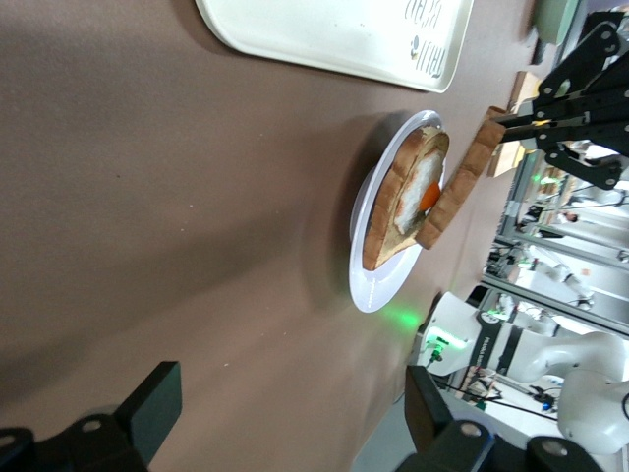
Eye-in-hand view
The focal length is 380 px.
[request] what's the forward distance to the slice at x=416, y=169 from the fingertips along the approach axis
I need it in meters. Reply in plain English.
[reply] Around 0.198 m forward.
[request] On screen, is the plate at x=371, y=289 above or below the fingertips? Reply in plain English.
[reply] In the frame, the plate at x=371, y=289 is above the fingertips.
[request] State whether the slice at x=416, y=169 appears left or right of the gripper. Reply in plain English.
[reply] I'd say right.
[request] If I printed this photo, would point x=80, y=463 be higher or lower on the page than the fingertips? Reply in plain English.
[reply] Point x=80, y=463 is lower in the photo.
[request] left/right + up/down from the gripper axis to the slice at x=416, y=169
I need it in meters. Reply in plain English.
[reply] It's 0.101 m right and 0.111 m up in the gripper's frame.
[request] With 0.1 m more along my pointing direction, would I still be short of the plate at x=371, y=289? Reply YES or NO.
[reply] YES.
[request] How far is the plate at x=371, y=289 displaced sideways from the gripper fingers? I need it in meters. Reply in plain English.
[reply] It's 0.068 m right.
